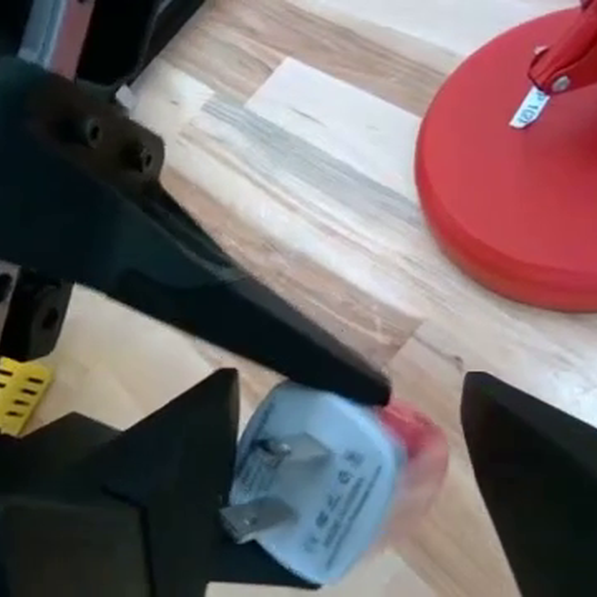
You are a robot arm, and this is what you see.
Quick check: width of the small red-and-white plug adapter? Around 3.4 cm
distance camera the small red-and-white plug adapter Around 9.0 cm
